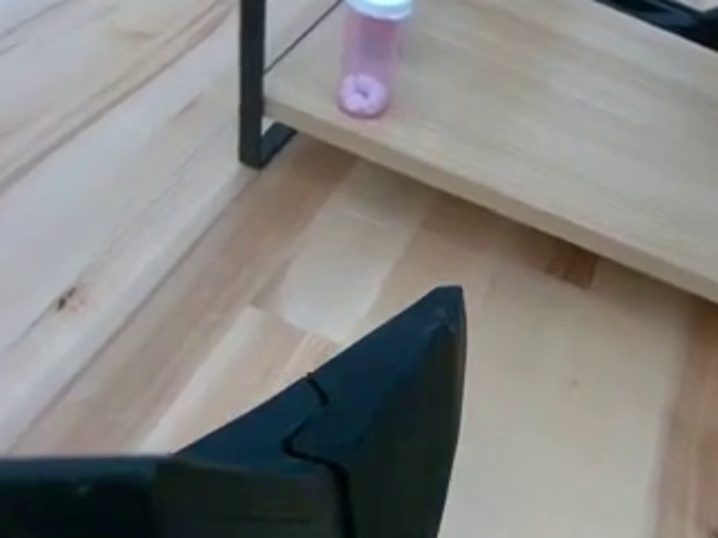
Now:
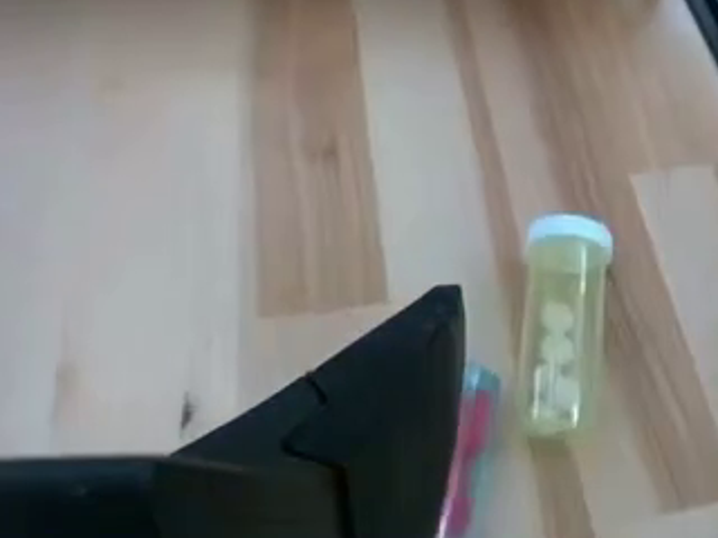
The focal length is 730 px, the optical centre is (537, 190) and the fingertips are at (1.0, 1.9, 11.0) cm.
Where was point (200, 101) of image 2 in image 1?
[623, 431]
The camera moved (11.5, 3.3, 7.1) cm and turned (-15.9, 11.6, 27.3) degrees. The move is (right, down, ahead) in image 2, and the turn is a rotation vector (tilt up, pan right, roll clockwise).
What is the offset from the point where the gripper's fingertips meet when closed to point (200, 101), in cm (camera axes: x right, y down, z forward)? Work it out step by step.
Same point in image 1: (623, 431)
Lens distortion: small
Without the rotation = (623, 431) rotated by (15.9, -11.6, -27.3) degrees = (528, 197)
Shift in x = 528 - 200 = 328 px
Pixels from centre = 528 - 537 = -9 px
Depth = (focal length · move right - pixels from centre · move ahead) / shift = (730 · 11.5 - (-9) · 7.1) / 328 = (8395 - (-63.9)) / 328 = 8458.9 / 328 = 25.8 cm
Right of the camera = (x - centre x) · depth / focal length = (200 - 537) · 25.8 / 730 = -11.9 cm
Down from the camera = (y - centre y) · depth / focal length = (101 - 190) · 25.8 / 730 = -3.1 cm
From the fingertips = (right, down, depth) - fingertips = (-11.9, -3.1, 25.8) - (1.0, 1.9, 11.0) = (-12.9, -5.0, 14.8) cm
Between the fingers? no
